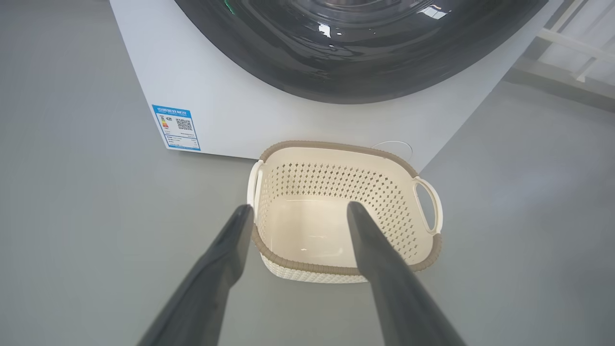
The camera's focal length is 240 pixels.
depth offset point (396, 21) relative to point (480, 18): 5cm
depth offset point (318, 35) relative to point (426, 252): -4cm
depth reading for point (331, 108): 40cm
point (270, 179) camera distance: 41cm
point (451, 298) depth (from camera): 41cm
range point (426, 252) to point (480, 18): 30cm
